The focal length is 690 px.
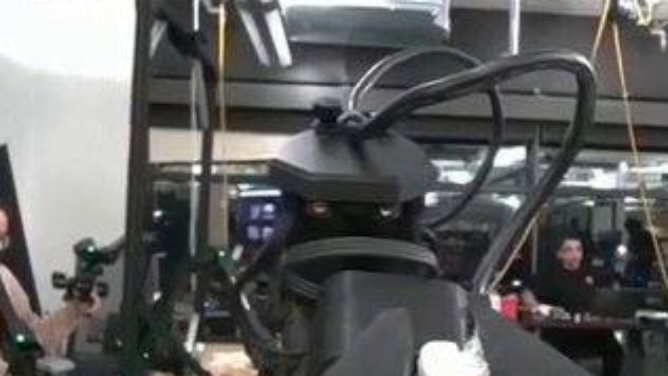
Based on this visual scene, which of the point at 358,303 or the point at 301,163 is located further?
the point at 301,163

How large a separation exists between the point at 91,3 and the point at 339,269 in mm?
4435

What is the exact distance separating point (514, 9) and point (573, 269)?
5.982 ft

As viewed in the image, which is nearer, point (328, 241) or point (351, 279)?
point (351, 279)

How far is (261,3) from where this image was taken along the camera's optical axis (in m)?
3.41

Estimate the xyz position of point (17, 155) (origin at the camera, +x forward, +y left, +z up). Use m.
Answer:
(4.098, 1.810, 0.184)

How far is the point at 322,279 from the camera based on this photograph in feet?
0.81

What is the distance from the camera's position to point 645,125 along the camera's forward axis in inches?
189.40

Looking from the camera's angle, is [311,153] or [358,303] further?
[311,153]

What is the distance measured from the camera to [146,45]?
196.3 centimetres

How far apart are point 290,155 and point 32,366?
65.80 inches

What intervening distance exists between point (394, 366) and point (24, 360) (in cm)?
181.1

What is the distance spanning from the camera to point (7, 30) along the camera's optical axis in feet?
13.87

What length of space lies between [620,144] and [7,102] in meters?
4.02

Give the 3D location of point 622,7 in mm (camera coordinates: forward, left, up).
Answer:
(4797, -2057, 1286)

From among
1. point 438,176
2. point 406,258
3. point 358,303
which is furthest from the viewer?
point 438,176

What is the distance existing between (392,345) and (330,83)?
512.9 cm

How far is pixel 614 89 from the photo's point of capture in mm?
4855

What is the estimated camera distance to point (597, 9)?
4873 millimetres

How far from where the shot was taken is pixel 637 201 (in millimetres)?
4784

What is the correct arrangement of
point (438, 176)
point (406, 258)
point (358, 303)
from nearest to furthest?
point (358, 303), point (406, 258), point (438, 176)

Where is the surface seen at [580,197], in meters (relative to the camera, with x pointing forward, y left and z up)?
(4.836, -1.782, -0.067)

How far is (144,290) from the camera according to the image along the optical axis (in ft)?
6.20
